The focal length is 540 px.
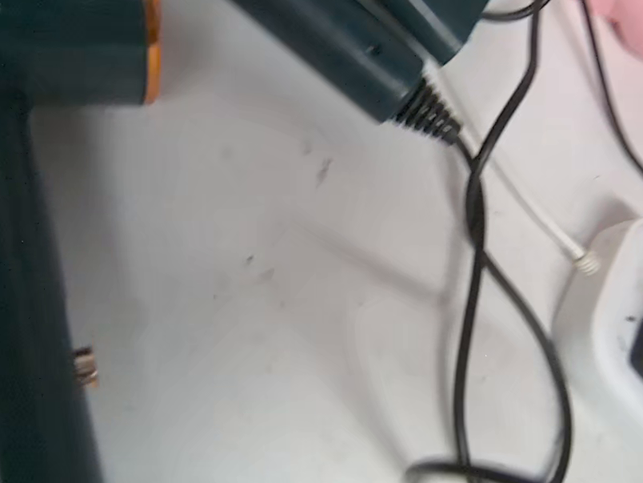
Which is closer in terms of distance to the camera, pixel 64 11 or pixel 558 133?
pixel 64 11

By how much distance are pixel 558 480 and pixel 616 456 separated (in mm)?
47

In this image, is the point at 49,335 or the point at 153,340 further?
the point at 153,340

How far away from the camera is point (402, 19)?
21.5 centimetres

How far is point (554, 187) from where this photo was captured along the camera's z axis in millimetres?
270

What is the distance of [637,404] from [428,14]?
18.7 centimetres

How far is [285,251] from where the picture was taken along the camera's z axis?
21.2cm

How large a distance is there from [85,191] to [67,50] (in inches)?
2.09

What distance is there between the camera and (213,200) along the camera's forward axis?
206mm

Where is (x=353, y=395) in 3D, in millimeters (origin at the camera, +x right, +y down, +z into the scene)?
(14, 54, 209)

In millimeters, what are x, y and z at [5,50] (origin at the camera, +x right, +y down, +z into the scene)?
(-66, -40, 147)

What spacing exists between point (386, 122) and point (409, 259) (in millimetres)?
58

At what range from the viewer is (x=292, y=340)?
20.6 cm

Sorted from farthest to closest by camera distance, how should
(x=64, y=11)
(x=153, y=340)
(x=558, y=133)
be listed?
(x=558, y=133), (x=153, y=340), (x=64, y=11)

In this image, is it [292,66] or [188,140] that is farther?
[292,66]

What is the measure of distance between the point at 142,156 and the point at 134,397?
0.233ft

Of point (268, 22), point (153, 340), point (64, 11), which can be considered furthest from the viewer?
point (268, 22)

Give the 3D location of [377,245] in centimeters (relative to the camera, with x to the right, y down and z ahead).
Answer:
(2.5, 0.1, 22.5)

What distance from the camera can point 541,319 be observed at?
0.815ft

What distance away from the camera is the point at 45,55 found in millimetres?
151

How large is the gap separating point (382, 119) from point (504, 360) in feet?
0.375

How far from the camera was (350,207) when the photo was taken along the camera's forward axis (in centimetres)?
22.4

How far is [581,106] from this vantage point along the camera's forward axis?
29.1 centimetres
